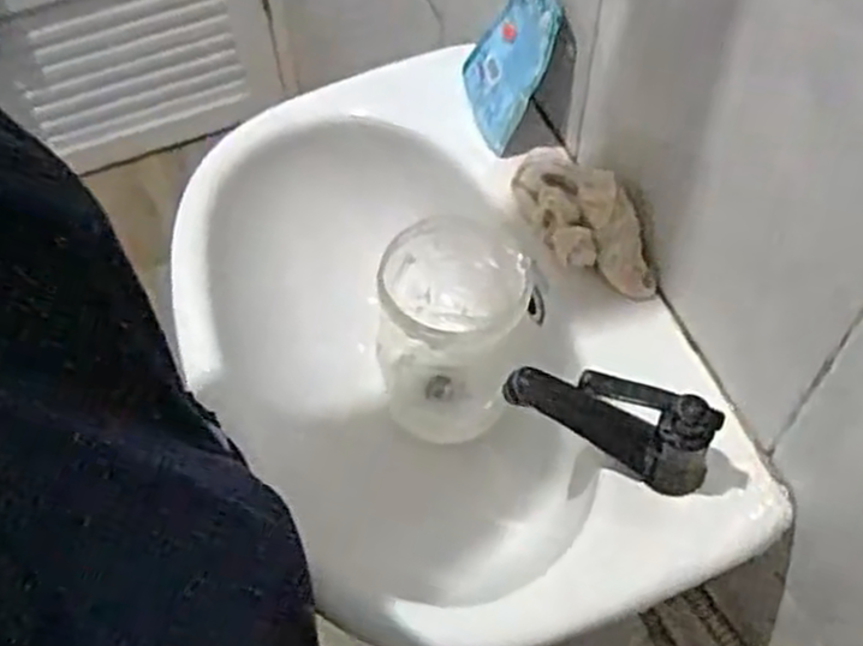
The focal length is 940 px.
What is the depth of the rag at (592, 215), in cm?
60.4
